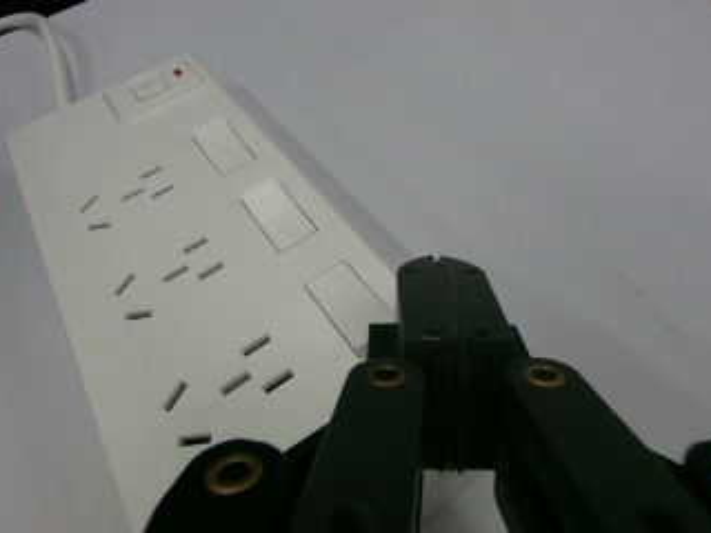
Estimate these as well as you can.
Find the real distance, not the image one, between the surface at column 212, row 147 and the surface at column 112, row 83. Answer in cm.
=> ~13.3 cm
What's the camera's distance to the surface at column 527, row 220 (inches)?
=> I'd say 6.6 in.
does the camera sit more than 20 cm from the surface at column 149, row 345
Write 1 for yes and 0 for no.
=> 0
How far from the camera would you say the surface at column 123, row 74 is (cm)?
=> It's roughly 27.5 cm from the lens.
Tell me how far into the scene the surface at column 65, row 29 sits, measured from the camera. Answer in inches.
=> Approximately 12.6 in.
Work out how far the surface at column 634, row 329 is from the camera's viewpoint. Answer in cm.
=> Depth: 13.7 cm.
